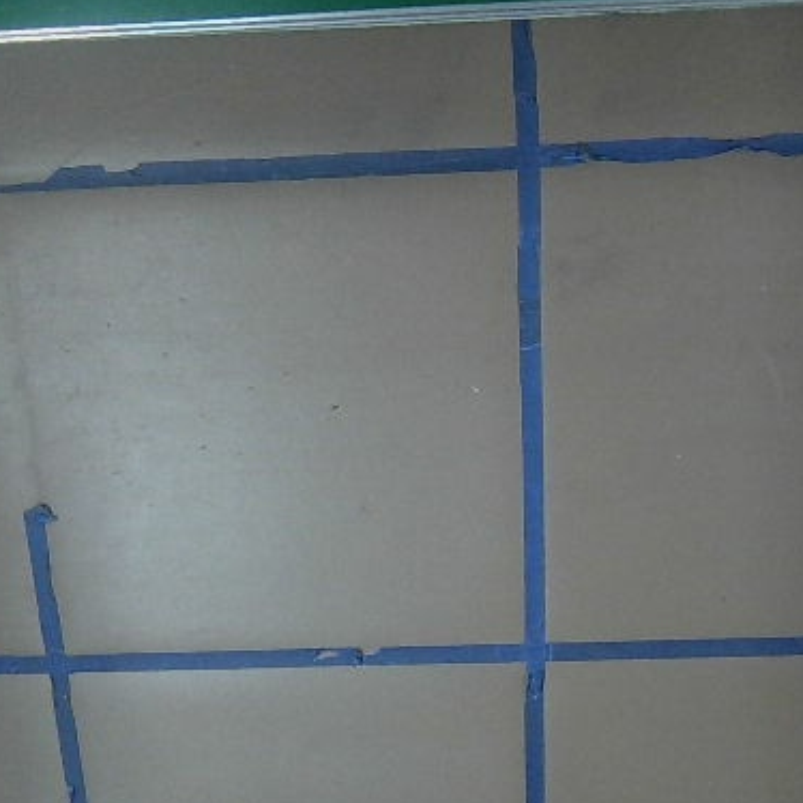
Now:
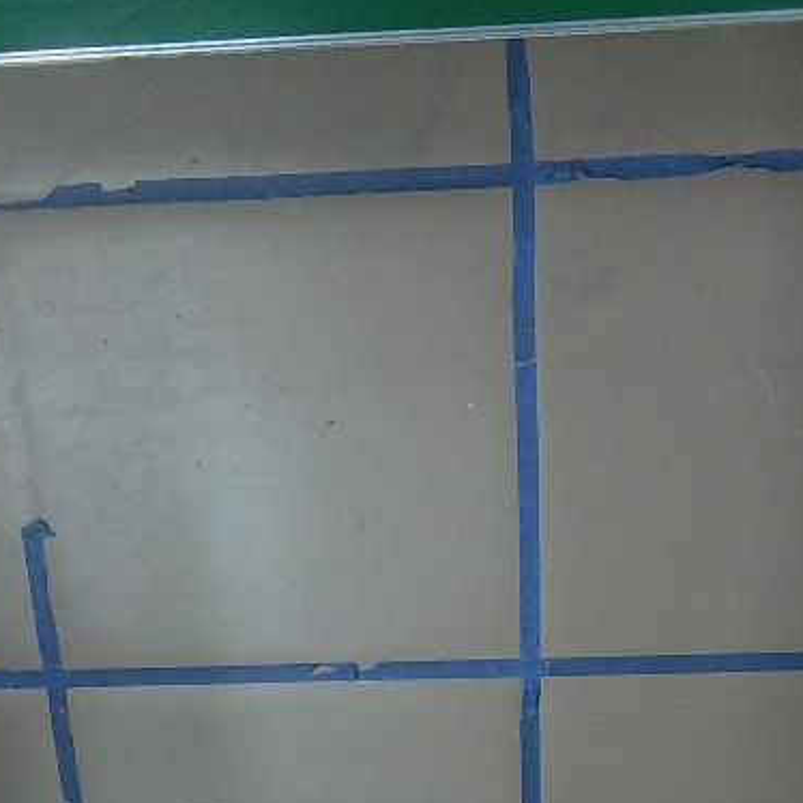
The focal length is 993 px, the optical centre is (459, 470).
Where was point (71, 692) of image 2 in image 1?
[74, 677]
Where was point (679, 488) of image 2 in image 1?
[683, 472]
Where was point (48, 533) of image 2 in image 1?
[50, 517]
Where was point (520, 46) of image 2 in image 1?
[526, 27]
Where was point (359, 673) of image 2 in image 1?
[363, 657]
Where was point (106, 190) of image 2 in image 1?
[108, 172]
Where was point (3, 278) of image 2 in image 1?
[4, 260]
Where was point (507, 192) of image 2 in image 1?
[513, 175]
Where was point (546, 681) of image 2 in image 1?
[550, 666]
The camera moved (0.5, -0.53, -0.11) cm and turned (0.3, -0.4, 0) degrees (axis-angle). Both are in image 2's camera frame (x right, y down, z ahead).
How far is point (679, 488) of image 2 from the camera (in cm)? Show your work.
Match in image 1: (683, 472)
Lens distortion: small
Corrected for the turn = (683, 472) rotated by (-0.3, 0.4, 0) degrees = (690, 477)
Parallax in x = 690 − 679 = 11 px
Pixels from centre = 690 − 459 = 231 px
Depth = (focal length × move right − pixels from centre × move ahead) / parallax = (993 × 0.5 − 231 × (-0.11)) / 11 = (496.5 − (-25.41)) / 11 = 521.91 / 11 = 47.4 cm
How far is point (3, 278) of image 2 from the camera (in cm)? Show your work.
Match in image 1: (4, 260)
Lens distortion: small
Corrected for the turn = (4, 260) rotated by (-0.3, 0.4, 0) degrees = (13, 266)
Parallax in y = 266 − 278 = -12 px
Pixels from centre = 266 − 470 = -204 px
Depth = (focal length × move down − pixels from centre × move ahead) / parallax = (993 × (-0.53) − (-204) × (-0.11)) / (-12) = (-526.29 − 22.44) / (-12) = -548.73 / (-12) = 45.7 cm
